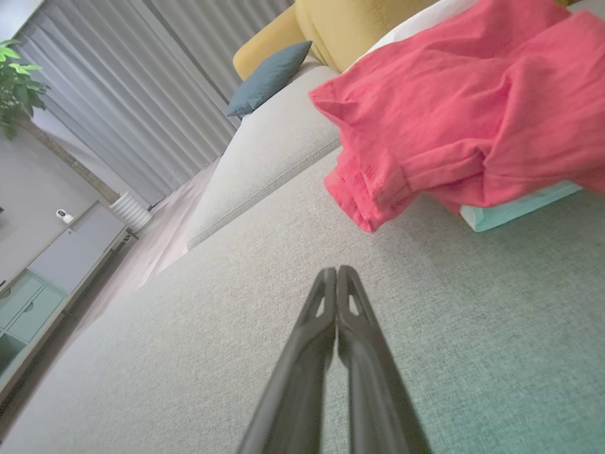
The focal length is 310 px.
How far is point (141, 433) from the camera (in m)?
0.239
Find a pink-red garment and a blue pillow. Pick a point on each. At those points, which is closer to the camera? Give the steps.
Pink-red garment: at (508, 104), depth ≈ 13.7 cm
Blue pillow: at (270, 77), depth ≈ 156.5 cm
Comparison: 13.7 < 156.5
Closer: pink-red garment
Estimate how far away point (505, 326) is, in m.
0.146
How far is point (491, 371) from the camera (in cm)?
13.8
